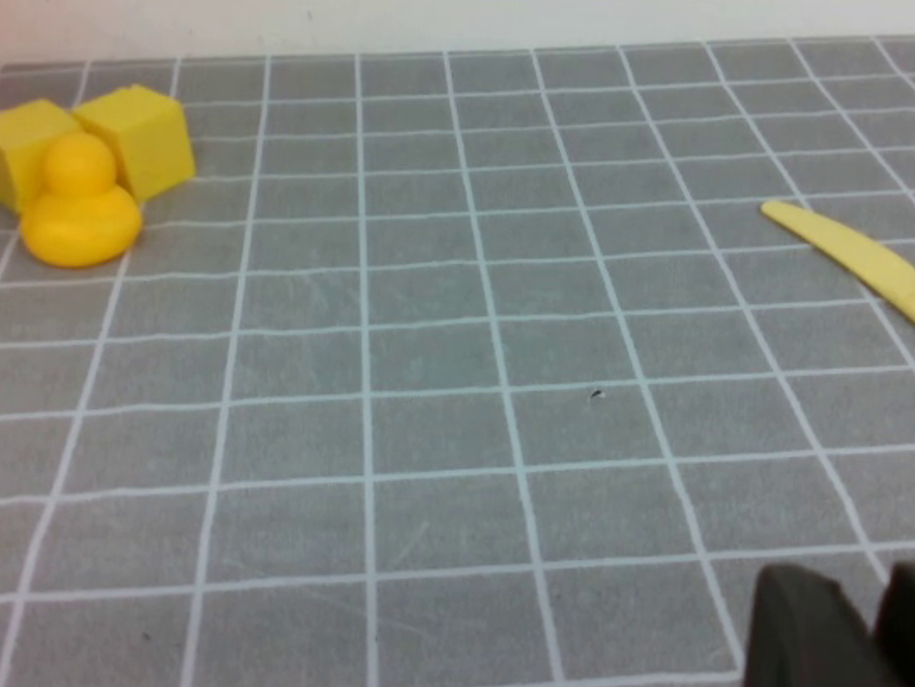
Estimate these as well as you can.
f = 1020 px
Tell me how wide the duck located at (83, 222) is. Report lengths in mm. Approx. 43 millimeters
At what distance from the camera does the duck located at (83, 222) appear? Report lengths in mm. Approx. 424 millimeters
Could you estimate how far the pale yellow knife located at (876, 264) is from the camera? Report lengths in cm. Approx. 44.4 centimeters
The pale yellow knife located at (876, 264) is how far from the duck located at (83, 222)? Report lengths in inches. Approx. 13.2 inches
